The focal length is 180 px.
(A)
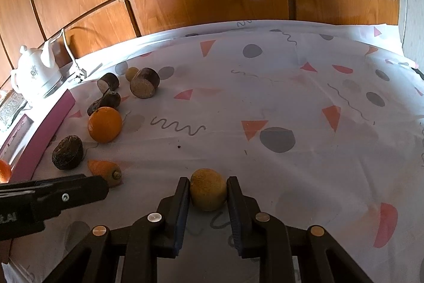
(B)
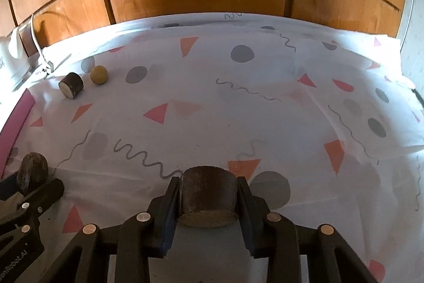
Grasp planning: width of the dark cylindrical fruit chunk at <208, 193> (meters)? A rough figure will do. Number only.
0.03
